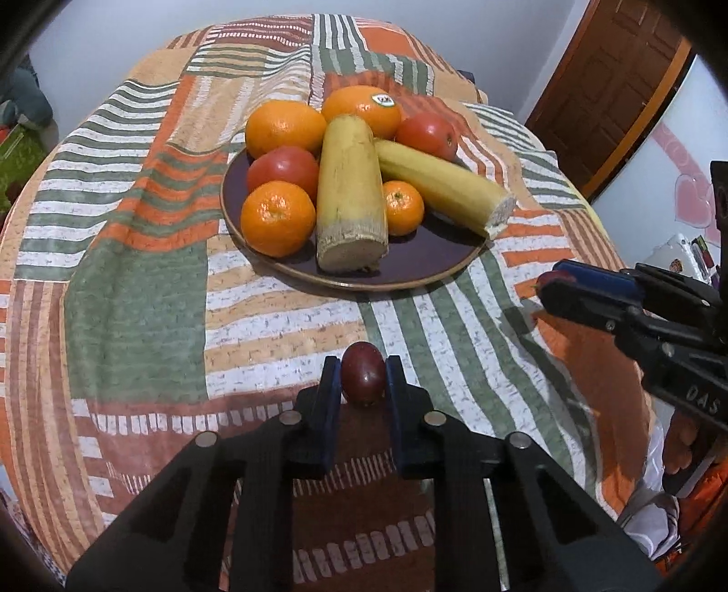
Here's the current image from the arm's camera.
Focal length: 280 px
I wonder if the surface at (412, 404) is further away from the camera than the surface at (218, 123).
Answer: No.
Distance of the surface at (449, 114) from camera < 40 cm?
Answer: Yes.
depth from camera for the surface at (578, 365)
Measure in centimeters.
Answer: Approx. 13.8 cm.
